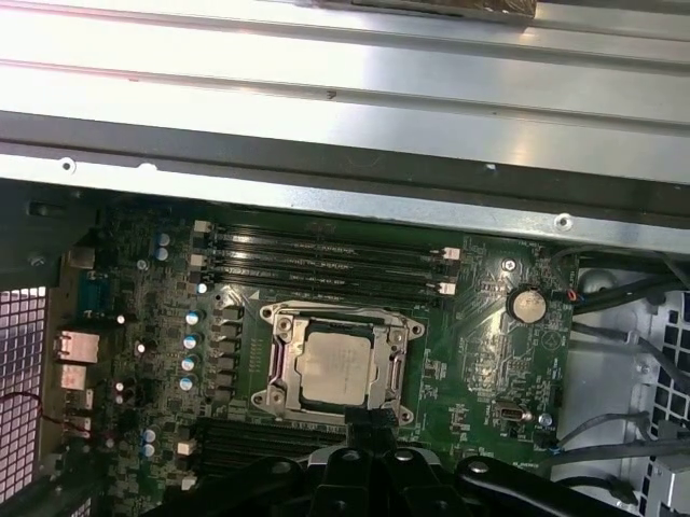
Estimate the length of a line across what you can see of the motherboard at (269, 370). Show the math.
Real size ≈ 30.3 cm
Edge pixels: (63, 349), (559, 401)
Size in the image = √((559 - 63)² + (401 - 349)²) = 499 px
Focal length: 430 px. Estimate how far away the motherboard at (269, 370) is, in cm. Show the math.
Distance from the camera = focal length · real size / size in the image = 430 · 30.3 / 499 = 26.1 cm
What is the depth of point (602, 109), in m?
0.286
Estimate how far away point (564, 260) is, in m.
0.266
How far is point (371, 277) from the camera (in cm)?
26.7
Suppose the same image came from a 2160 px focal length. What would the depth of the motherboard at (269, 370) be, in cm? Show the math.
Distance from the camera = focal length · real size / size in the image = 2160 · 30.3 / 499 = 131.2 cm
